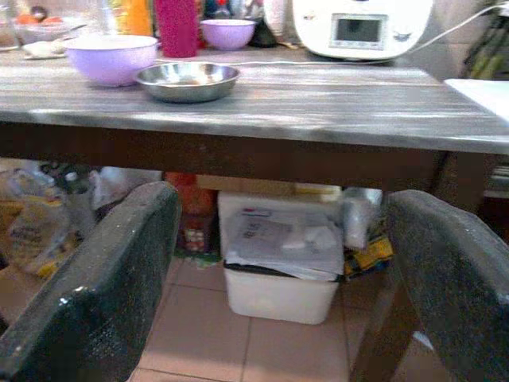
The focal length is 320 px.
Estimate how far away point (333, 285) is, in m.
0.823
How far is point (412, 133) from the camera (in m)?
0.372
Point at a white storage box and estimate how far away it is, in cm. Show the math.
Pixel: (257, 294)
Opposite edges: (228, 288), (330, 305)
Size in the image = sqrt((330 - 228)^2 + (305 - 288)^2) = 103 px
True size ≈ 28.5 cm
Depth = focal length * true size / size in the image = 320 * 28.5 / 103 = 88.5 cm
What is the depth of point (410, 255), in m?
0.087
